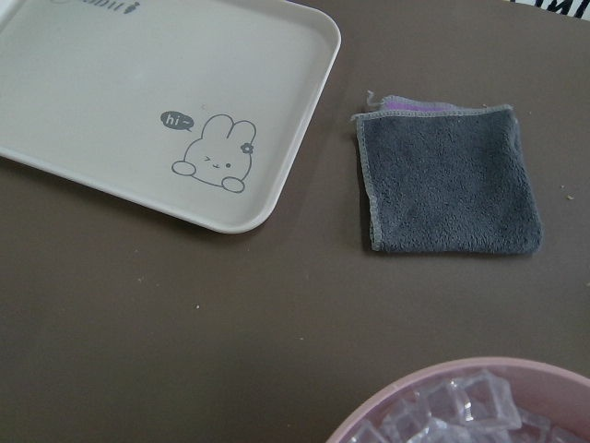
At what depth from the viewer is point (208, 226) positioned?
30.7cm

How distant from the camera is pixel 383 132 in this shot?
0.335m

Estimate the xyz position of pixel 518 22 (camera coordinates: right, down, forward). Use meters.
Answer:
(0.205, -0.182, 0.391)

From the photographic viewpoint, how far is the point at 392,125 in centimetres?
33.5

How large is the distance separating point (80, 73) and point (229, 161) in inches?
6.30

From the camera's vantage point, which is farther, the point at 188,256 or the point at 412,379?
the point at 188,256

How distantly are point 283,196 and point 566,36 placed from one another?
0.301 metres

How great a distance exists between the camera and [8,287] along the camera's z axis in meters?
0.300

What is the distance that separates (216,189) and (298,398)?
0.526 feet

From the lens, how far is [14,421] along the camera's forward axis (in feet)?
0.879

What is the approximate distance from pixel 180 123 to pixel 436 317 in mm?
247

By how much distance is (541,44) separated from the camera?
381mm

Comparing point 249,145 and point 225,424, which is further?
point 249,145

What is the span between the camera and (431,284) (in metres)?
0.302

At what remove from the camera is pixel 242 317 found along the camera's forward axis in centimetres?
29.3

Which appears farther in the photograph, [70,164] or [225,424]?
[70,164]

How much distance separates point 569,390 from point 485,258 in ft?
0.416

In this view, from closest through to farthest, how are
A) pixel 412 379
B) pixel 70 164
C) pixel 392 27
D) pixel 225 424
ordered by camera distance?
pixel 412 379, pixel 225 424, pixel 70 164, pixel 392 27

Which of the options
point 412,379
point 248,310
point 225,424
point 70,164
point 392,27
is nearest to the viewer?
point 412,379

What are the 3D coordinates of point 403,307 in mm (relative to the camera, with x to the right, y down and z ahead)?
(74, 61, 296)

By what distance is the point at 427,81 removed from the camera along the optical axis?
0.366 meters

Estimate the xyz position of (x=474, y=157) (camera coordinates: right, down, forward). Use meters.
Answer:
(0.137, -0.048, 0.329)

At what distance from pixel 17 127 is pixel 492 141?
0.382m
